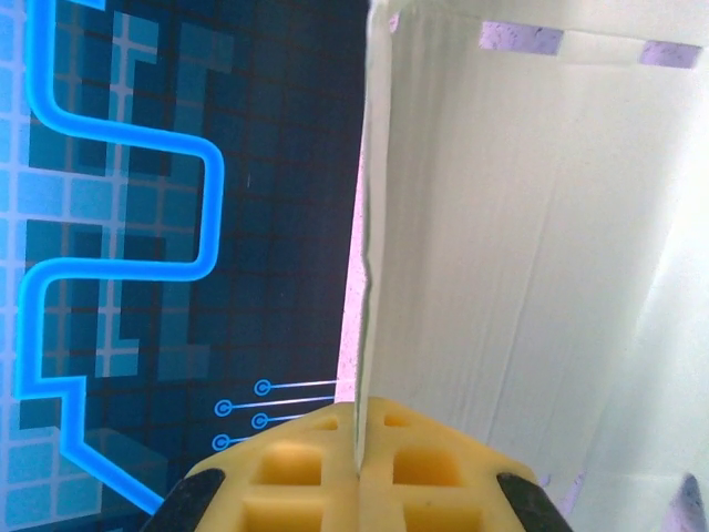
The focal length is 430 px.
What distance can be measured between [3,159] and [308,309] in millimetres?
289

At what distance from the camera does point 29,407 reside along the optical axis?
1.169ft

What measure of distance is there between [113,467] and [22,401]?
9.8 centimetres

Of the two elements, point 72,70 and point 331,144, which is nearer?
point 72,70

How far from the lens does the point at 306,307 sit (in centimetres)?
46.1

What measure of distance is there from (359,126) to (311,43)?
0.306ft

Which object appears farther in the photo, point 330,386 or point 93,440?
point 330,386

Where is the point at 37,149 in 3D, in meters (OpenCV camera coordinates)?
(-0.250, -0.092, 0.337)

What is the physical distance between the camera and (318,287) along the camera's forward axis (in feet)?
1.522

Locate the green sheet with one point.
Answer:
[521, 278]

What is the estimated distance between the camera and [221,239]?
16.18 inches

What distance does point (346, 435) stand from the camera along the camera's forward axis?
7.5 centimetres

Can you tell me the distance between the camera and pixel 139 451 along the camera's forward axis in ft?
1.316

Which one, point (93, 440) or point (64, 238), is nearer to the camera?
point (64, 238)

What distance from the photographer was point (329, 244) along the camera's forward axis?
18.24 inches

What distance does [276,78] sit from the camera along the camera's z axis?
41.4 centimetres

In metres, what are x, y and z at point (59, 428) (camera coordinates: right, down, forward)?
(-0.255, 0.141, 0.368)

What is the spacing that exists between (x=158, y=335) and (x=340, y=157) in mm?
251
